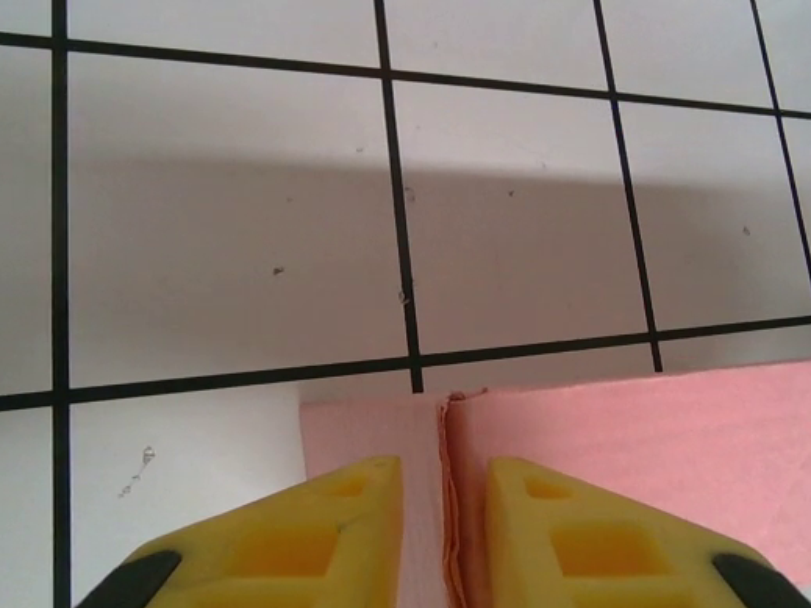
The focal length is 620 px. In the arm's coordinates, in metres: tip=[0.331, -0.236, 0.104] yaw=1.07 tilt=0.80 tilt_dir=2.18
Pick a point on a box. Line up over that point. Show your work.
Box: pixel (672, 471)
Spot straight below the gripper: (443, 488)
Offset right in the picture ≈ 0.042 m
Offset up in the picture ≈ 0.001 m
Picture right, in the arm's axes = (cos(yaw), sin(yaw)) = (cos(1.07), sin(1.07)) = (0.480, 0.877)
Picture up, in the arm's axes = (-sin(yaw), cos(yaw)) = (-0.877, 0.480)
Move = offset right × picture right + offset up × picture up = 0.042 × (0.480, 0.877) + 0.001 × (-0.877, 0.480) = (0.019, 0.037) m
Goal = tip + move = (0.331, -0.236) + (0.019, 0.037) = (0.350, -0.199) m
Length of the move = √(0.019² + 0.037²) = 0.042 m
Lined up already (within 0.02 m)? 0.042 ≥ 0.02, so no
